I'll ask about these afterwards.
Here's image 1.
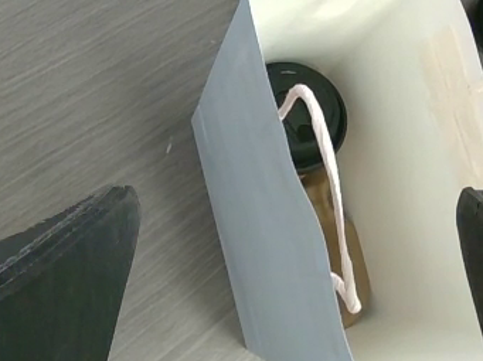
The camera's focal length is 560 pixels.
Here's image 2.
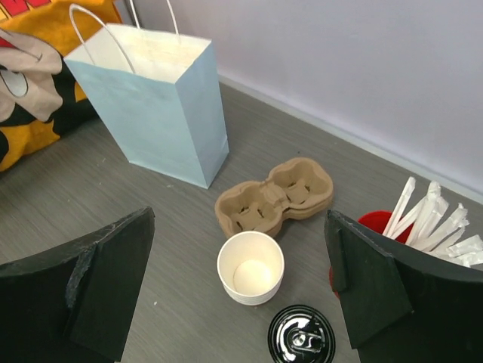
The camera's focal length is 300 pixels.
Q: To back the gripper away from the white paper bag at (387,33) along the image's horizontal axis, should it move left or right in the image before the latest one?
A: left
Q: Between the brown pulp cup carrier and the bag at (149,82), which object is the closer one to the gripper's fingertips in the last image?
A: the bag
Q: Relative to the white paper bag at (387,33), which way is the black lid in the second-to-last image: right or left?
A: left
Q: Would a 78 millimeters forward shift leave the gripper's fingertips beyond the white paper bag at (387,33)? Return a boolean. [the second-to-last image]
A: false
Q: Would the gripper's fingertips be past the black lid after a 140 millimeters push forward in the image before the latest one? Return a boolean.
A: false
